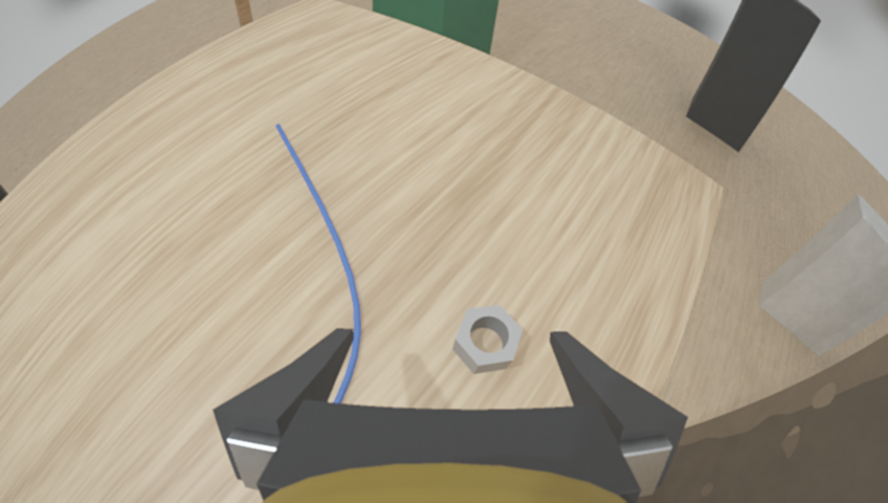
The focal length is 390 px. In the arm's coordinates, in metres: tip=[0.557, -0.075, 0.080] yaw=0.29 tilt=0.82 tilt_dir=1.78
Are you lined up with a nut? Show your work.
Nut: at (495, 324)
Going straight down, the gripper lands at: (442, 371)
Error right in the picture ≈ 0.029 m
Error up in the picture ≈ 0.026 m
Picture right, in the arm's axes = (cos(yaw), sin(yaw)) = (cos(0.29), sin(0.29)) = (0.958, 0.286)
Picture up, in the arm's axes = (-sin(yaw), cos(yaw)) = (-0.286, 0.958)
Move = error right · picture right + error up · picture up = 0.029 · (0.958, 0.286) + 0.026 · (-0.286, 0.958) = (0.020, 0.033) m
Goal = tip + move = (0.557, -0.075) + (0.020, 0.033) = (0.577, -0.042) m
Length of the move = √(0.020² + 0.033²) = 0.039 m
Lined up (within 0.02 m)? 0.039 ≥ 0.02, so no
